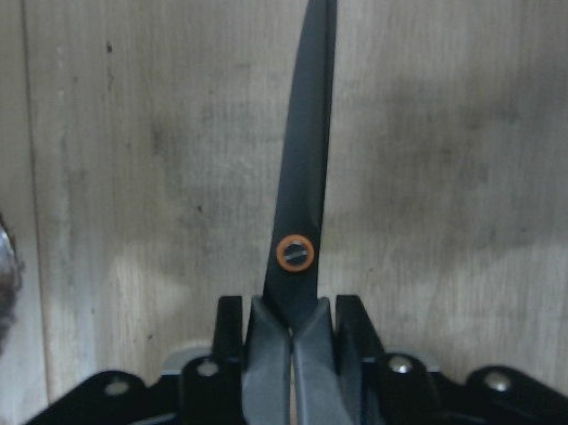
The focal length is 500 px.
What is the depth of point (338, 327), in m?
0.147
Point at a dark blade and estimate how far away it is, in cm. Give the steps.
Location: (288, 291)
Opposite edges: (285, 137), (328, 140)
Span in pixels = √((328 − 285)² + (140 − 137)²) = 43 px
True span ≈ 1.2 cm
Distance = focal length × true span ÷ span in pixels = 500 × 1.2 ÷ 43 = 14.0 cm
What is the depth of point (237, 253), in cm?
17.0
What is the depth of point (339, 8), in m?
0.161
